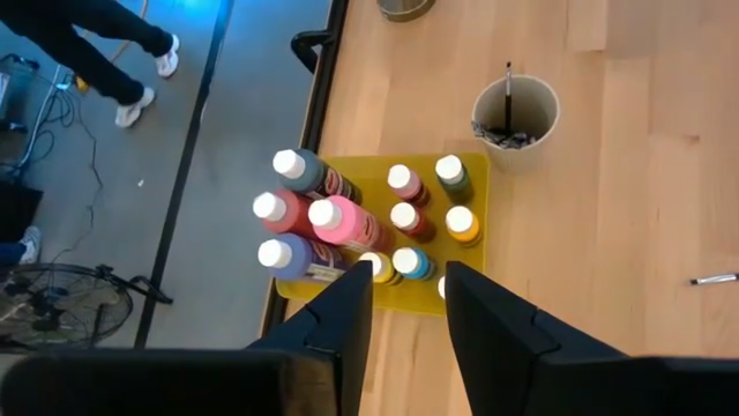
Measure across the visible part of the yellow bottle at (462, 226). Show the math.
Actual size ≈ 3.3 cm
Endpoints: (452, 237), (474, 215)
Size in the image = √((474 − 452)² + (237 − 215)²) = 31 px
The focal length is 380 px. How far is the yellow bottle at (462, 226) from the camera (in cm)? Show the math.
Distance from the camera = focal length × actual size ÷ size in the image = 380 × 3.3 ÷ 31 = 40.5 cm
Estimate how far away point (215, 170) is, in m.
1.774
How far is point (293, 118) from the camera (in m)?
1.685
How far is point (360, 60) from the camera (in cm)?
59.5
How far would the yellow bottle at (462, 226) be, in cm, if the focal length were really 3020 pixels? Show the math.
Distance from the camera = focal length × actual size ÷ size in the image = 3020 × 3.3 ÷ 31 = 321.5 cm
